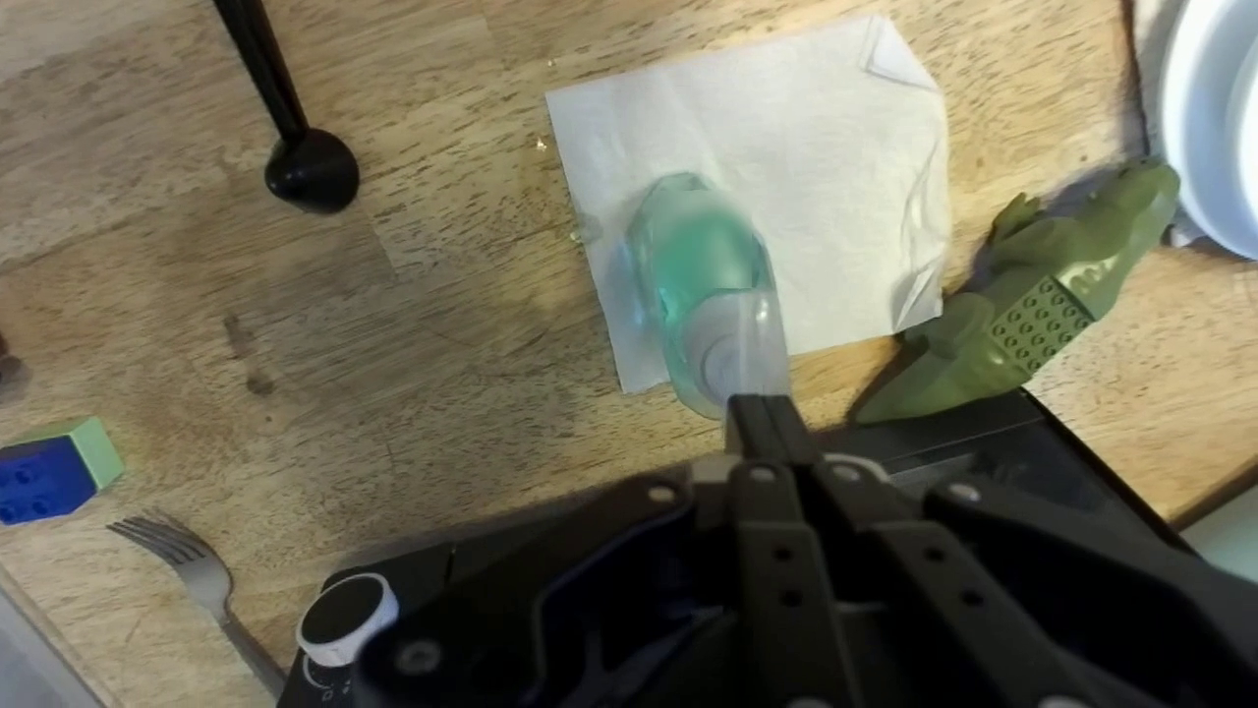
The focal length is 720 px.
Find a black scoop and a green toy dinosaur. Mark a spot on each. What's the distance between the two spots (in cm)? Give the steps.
Black scoop: pixel (312, 169), depth ≈ 29.3 cm
Green toy dinosaur: pixel (1023, 304), depth ≈ 29.4 cm
Difference in the image plane ≈ 29.5 cm
Depth difference = 29.4 - 29.3 = 0.1 cm
Total distance = √(difference in the image plane² + depth difference²) = √(29.5² + 0.1²) = 29.5 cm
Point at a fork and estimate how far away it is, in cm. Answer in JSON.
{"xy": [202, 576], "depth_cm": 39.4}
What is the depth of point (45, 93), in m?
0.301
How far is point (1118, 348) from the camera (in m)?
0.360
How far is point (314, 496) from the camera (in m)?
0.380
